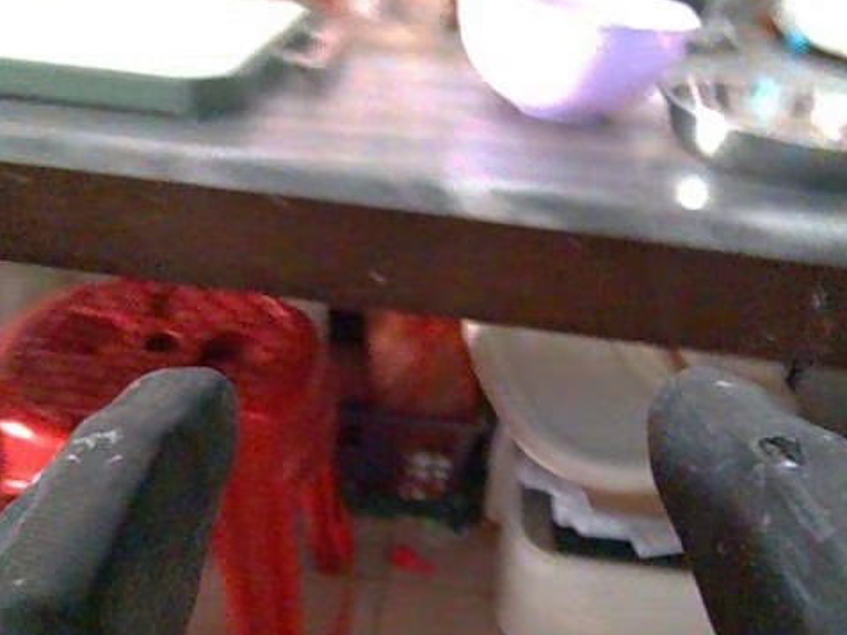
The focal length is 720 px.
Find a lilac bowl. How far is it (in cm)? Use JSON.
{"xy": [568, 50], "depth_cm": 38.7}
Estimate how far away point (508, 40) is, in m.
0.391
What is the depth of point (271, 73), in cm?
43.0
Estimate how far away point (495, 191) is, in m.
0.337
